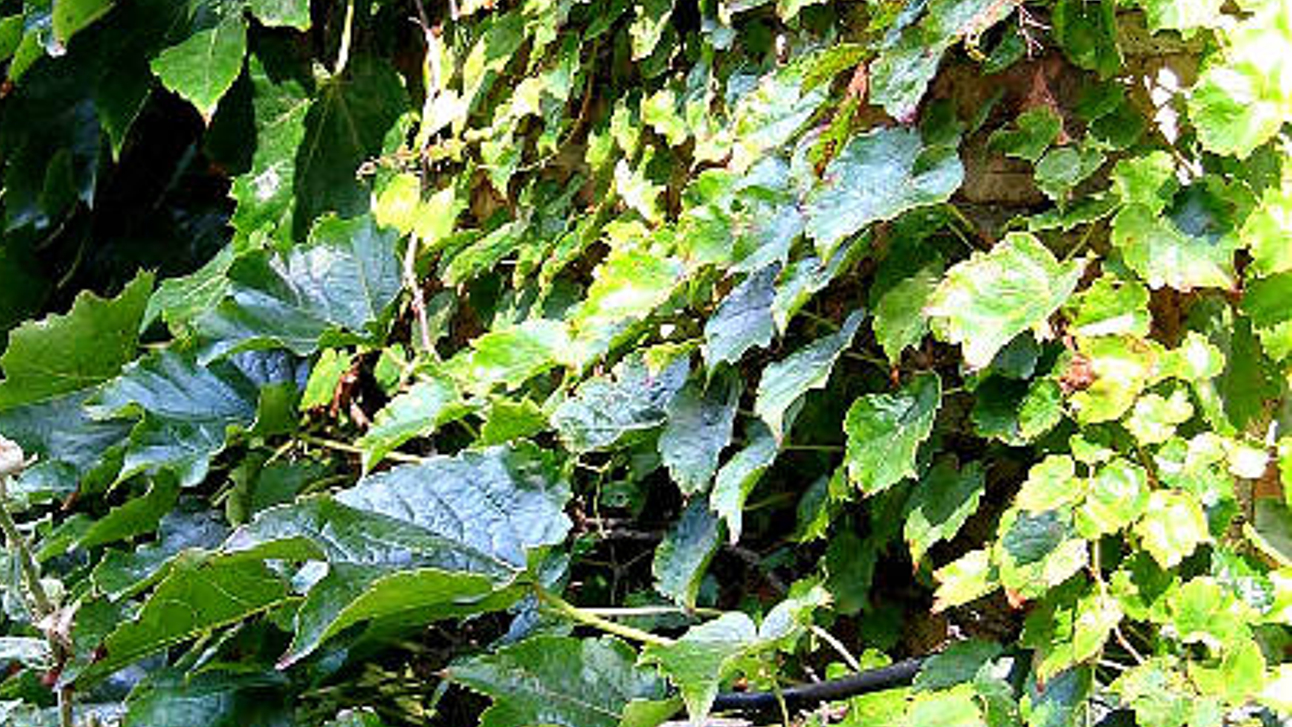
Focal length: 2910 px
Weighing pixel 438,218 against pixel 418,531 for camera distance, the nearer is pixel 418,531.
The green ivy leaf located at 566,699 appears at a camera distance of one hundred thirty-three centimetres.
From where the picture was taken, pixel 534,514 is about one hundred forty-five centimetres away.
